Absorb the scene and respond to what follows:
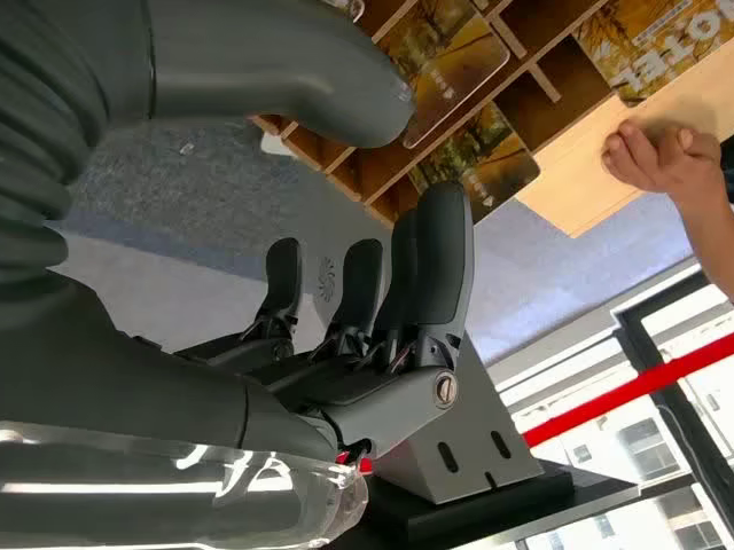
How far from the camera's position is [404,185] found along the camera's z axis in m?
0.219

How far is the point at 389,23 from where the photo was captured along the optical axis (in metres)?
0.165

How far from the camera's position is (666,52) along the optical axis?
0.166 metres

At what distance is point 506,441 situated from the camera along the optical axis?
63.6 cm

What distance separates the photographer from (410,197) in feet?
0.720

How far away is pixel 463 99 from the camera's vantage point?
0.167m

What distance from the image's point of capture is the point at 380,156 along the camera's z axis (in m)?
0.209

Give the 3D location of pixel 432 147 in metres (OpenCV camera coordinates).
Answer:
(0.026, -0.050, 0.195)

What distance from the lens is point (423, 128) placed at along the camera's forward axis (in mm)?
176

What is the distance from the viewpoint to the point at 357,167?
215mm

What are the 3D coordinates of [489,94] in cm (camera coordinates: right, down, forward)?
(4.5, -6.6, 18.1)
